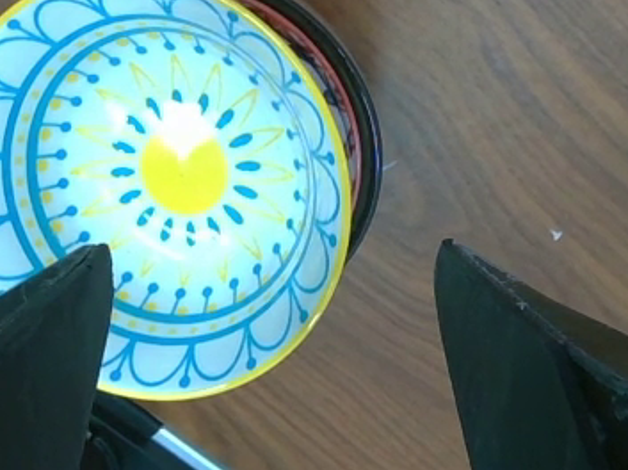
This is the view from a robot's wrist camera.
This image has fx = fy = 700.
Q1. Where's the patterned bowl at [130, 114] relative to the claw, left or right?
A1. Left, that's it.

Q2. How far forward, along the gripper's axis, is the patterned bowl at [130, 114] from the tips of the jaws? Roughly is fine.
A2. 3 in more.

